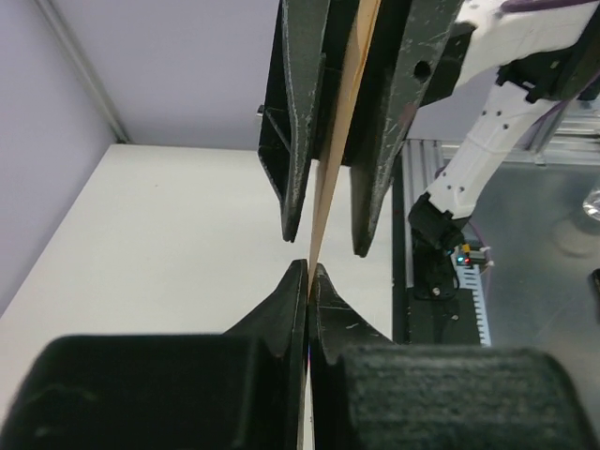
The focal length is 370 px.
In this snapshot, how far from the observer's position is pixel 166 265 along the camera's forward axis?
2.330 ft

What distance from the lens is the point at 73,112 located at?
2.669ft

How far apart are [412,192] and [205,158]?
48.9 cm

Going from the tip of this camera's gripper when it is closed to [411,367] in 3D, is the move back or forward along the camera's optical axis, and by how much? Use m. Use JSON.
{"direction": "back", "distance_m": 0.117}

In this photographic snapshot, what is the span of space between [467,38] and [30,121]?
788mm

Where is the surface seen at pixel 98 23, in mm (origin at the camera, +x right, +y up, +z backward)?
(-423, 414, -743)

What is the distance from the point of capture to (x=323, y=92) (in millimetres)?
167

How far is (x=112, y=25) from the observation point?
0.744 metres

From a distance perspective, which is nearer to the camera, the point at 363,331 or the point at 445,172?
the point at 363,331

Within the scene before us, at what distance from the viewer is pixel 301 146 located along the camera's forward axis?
143 millimetres

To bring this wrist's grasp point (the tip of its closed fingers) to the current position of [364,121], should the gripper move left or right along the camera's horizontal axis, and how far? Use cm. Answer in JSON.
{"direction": "right", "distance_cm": 2.6}

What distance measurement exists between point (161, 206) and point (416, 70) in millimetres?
740

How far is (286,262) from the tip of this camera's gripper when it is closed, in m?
0.555

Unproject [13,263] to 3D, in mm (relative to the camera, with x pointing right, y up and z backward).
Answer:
(-555, -73, -690)

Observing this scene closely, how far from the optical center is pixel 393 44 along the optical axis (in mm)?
150

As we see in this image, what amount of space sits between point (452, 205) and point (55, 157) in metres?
0.794

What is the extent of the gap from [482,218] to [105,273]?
75.4 centimetres

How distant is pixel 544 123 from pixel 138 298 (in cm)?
90.6

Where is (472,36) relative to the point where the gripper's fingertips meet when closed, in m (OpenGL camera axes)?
(0.134, 0.172, -0.143)

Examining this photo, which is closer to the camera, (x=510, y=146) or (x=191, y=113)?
(x=510, y=146)

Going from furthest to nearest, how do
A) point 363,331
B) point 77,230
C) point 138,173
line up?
1. point 138,173
2. point 77,230
3. point 363,331

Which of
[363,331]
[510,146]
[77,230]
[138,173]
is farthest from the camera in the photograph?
[138,173]

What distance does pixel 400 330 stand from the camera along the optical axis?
61.3cm

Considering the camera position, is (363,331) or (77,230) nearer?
(363,331)

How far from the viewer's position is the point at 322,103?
0.169 m

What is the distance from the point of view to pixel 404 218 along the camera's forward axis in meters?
0.748

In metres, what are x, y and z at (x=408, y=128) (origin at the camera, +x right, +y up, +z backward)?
(0.043, 0.041, -0.153)
